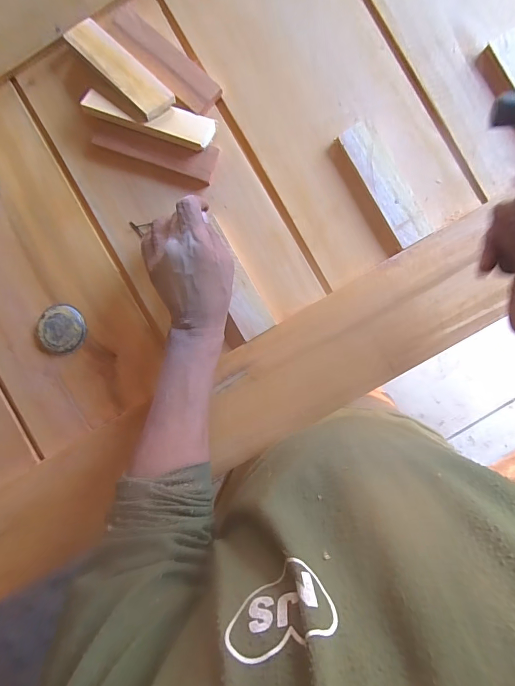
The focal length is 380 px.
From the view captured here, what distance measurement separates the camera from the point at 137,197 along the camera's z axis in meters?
0.469

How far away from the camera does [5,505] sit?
481 mm

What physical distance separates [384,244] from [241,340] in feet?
0.676

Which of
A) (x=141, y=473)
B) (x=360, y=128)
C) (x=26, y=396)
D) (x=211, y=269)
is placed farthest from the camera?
(x=26, y=396)

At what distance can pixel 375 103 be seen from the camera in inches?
17.50

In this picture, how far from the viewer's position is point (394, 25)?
44.5 cm

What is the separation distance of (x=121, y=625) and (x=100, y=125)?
50.6 cm

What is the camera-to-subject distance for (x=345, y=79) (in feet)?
1.472

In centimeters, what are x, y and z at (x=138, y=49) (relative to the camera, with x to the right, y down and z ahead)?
(-14.1, -35.1, 44.9)

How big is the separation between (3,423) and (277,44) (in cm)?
57.5

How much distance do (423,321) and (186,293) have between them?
27.2 cm

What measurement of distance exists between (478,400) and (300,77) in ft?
4.073

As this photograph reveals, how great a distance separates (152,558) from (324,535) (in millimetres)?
149

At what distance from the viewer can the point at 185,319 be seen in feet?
1.327

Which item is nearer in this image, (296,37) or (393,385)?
(296,37)

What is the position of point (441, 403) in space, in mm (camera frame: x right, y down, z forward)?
(644, 214, 1322)

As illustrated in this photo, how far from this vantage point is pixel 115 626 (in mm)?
249

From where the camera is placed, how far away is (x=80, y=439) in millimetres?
480

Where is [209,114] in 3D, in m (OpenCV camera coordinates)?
(-0.059, -0.279, 0.460)

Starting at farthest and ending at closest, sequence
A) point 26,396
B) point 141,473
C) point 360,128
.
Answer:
point 26,396, point 360,128, point 141,473

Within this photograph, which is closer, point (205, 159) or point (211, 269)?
point (211, 269)

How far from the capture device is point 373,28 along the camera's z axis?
44.6 centimetres

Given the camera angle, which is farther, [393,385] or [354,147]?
[393,385]
